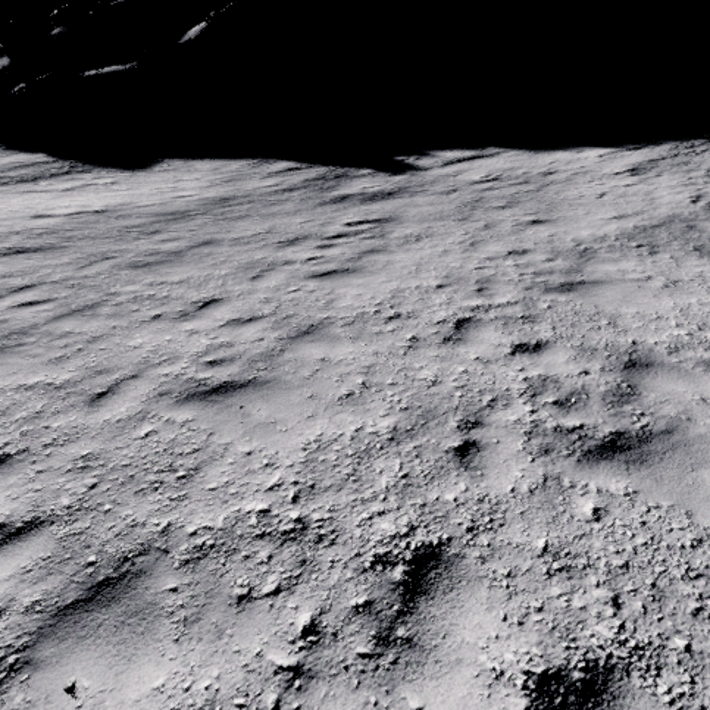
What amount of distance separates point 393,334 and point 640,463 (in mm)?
3287

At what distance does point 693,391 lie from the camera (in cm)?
524

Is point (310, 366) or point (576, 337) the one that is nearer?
point (310, 366)

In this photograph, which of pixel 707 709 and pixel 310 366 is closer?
pixel 707 709

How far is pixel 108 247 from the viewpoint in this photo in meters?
11.1

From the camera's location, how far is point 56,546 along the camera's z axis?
355 centimetres

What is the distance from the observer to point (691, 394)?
519 cm

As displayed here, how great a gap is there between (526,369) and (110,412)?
4806 millimetres

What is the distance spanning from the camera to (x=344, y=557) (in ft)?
11.3

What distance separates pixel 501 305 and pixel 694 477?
3792mm

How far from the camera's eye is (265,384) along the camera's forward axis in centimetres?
554

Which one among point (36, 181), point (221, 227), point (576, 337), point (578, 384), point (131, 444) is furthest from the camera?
point (36, 181)

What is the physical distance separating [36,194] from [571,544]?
2230cm

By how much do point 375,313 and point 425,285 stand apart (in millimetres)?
1439

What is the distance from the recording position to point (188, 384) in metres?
5.57

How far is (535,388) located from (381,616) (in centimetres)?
320

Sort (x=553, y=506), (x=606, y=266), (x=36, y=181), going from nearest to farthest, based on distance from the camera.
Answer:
(x=553, y=506) < (x=606, y=266) < (x=36, y=181)

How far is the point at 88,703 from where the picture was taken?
2622mm

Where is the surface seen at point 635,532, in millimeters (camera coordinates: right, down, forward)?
(2053, 1302, 3638)

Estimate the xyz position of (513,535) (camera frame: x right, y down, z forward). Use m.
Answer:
(1.17, 1.34, 3.62)

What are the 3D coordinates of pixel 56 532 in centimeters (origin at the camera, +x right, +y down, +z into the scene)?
(-239, 142, 365)

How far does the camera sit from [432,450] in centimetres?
448

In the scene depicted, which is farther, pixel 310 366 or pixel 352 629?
pixel 310 366
